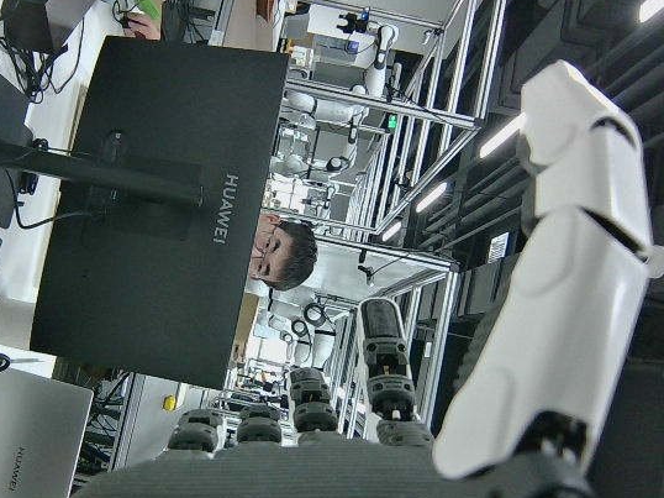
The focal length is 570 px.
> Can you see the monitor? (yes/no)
yes
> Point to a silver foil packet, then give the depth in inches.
I can't tell, because I don't see any silver foil packet.
